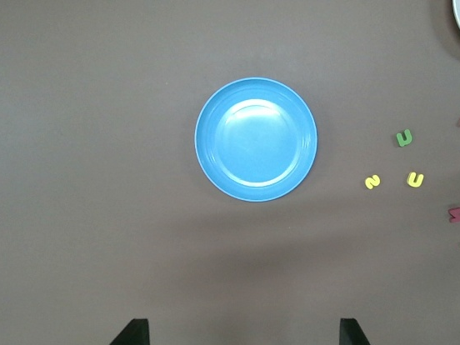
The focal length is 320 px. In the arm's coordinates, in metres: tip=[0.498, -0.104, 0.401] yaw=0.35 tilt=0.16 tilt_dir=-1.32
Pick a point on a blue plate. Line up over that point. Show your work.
Blue plate: at (257, 131)
Where the gripper would land: (263, 182)
Error right in the image ≈ -0.008 m
Error up in the image ≈ 0.086 m
Image right, in the arm's axes = (cos(yaw), sin(yaw)) = (cos(0.35), sin(0.35)) = (0.939, 0.343)
Image up, in the arm's axes = (-sin(yaw), cos(yaw)) = (-0.343, 0.939)
Move = error right * image right + error up * image up = -0.008 * (0.939, 0.343) + 0.086 * (-0.343, 0.939) = (-0.037, 0.078) m
New position = tip + move = (0.498, -0.104) + (-0.037, 0.078) = (0.461, -0.026) m
Distance to move = sqrt((-0.037)^2 + 0.078^2) = 0.086 m
Already lined up (within 0.02 m)? 0.086 >= 0.02, so no
